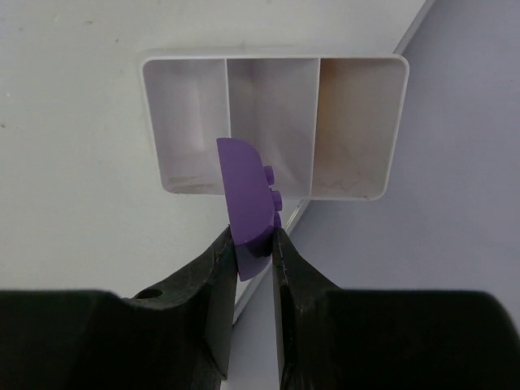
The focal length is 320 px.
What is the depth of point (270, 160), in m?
0.274
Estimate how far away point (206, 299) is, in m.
0.069
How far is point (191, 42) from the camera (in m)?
0.257
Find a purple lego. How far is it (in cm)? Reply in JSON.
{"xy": [253, 203], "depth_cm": 13.6}
